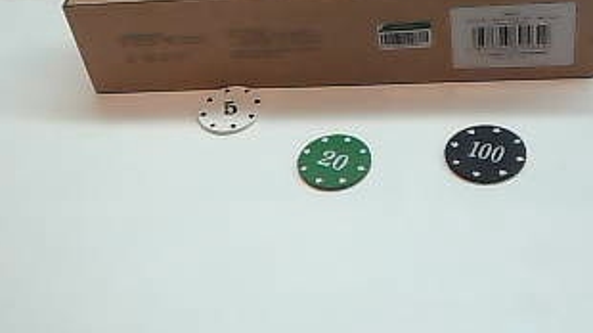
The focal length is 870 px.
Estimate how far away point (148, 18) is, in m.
0.500
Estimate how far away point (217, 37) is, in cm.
49.8
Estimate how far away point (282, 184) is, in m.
0.454
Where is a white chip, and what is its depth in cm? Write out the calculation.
Position in the image: (226, 111)
Edges: (199, 110), (259, 110)
Size in the image = 259 - 199 = 60 px
Real size: about 3.6 cm
Distance = focal length * real size / size in the image = 870 * 3.6 / 60 = 52.2 cm
